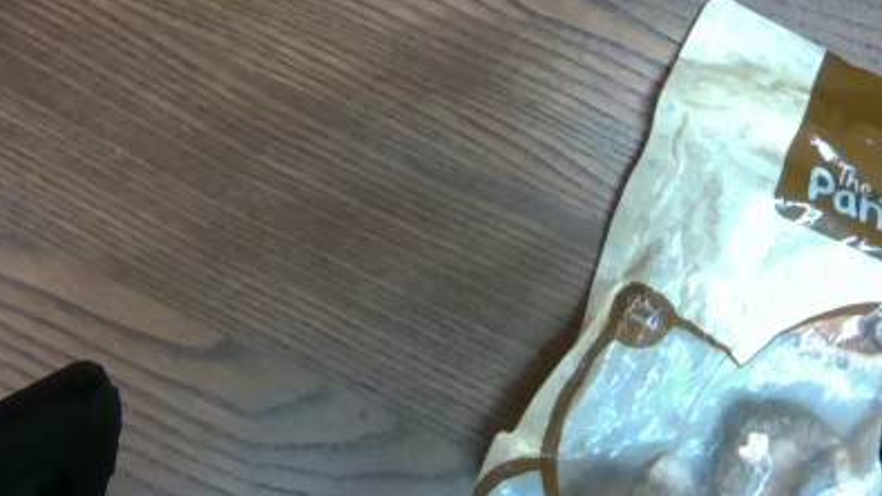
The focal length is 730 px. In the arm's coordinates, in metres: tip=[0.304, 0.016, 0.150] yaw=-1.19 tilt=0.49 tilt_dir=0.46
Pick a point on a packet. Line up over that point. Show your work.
Packet: pixel (854, 237)
Spot straight below the gripper: (508, 261)
Gap right in the image: about 0.106 m
Gap up in the image: about 0.012 m
Image right, in the arm's axes = (cos(yaw), sin(yaw)) = (cos(-1.19), sin(-1.19)) = (0.372, -0.928)
Image up, in the arm's axes = (-sin(yaw), cos(yaw)) = (0.928, 0.372)
Move = gap right * image right + gap up * image up = 0.106 * (0.372, -0.928) + 0.012 * (0.928, 0.372) = (0.051, -0.094) m
New position = tip + move = (0.304, 0.016) + (0.051, -0.094) = (0.355, -0.078) m
Distance to move = sqrt(0.051^2 + (-0.094)^2) = 0.107 m
Lined up before the move (within 0.02 m)? 0.107 >= 0.02, so no
